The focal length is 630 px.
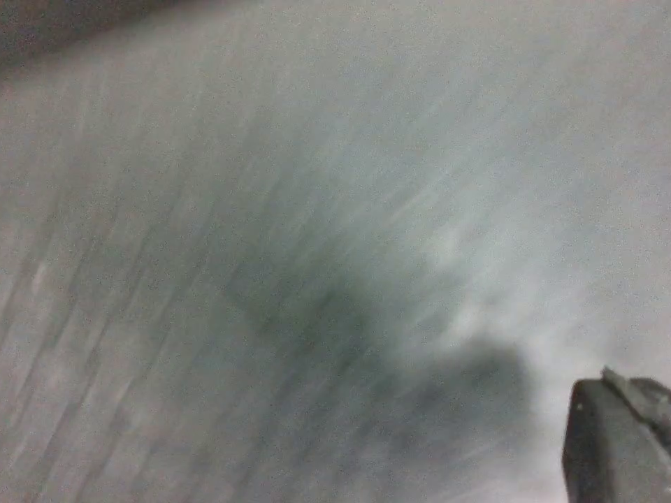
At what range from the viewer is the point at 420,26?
0.470ft

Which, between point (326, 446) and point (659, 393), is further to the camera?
point (326, 446)

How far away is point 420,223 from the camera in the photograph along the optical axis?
5.60 inches

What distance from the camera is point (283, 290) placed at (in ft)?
0.467

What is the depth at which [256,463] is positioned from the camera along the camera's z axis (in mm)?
141

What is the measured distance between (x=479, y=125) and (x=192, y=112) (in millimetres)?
64

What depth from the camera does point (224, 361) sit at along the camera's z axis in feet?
0.466

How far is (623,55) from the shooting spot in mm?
142

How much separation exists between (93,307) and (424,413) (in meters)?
0.076

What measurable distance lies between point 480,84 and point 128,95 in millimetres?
78

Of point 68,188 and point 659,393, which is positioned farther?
point 68,188

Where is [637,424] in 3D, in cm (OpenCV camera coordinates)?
(4.5, 2.6, 9.2)

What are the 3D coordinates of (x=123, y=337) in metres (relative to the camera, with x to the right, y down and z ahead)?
(-0.046, 0.019, 0.142)

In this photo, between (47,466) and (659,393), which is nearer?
(659,393)

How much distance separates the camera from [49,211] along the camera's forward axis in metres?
0.144

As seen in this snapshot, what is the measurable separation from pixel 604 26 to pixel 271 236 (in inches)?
3.52

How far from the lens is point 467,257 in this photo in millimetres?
142

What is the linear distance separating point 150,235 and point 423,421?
7.3 centimetres

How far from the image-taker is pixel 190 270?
0.467 ft

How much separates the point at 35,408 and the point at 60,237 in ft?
0.122

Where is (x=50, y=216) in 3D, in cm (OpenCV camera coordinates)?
(-6.1, -0.8, 14.3)
